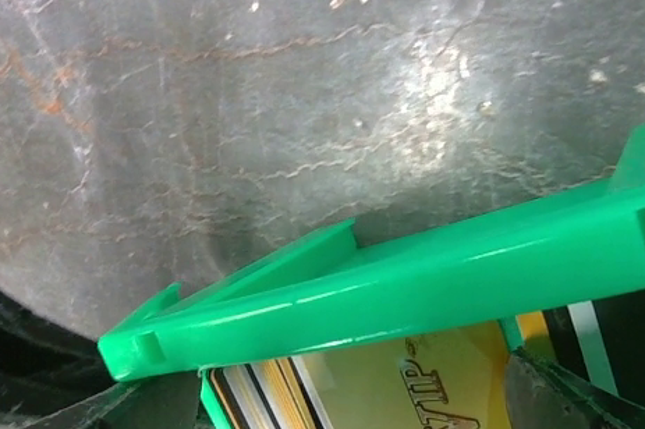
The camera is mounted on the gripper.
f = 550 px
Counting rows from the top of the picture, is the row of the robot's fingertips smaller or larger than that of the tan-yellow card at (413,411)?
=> Smaller.
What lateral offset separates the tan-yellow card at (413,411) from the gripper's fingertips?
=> Right: 0.6 inches.
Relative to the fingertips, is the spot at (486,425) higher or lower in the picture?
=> Lower.
